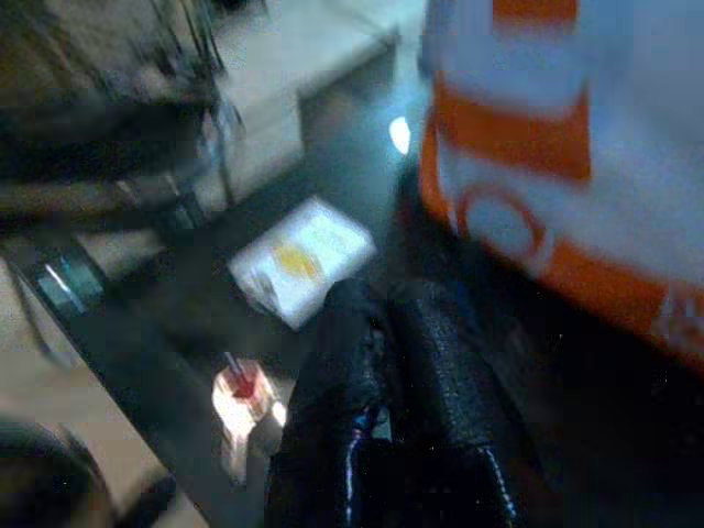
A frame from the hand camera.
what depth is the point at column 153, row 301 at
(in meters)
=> 0.267m
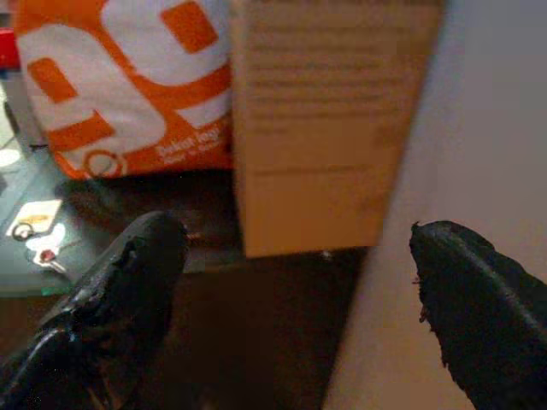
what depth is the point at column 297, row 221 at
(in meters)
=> 0.400m
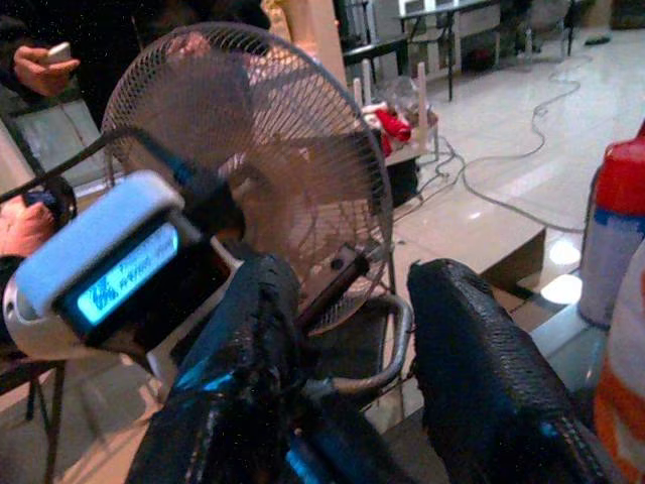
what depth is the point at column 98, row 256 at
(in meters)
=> 0.107m
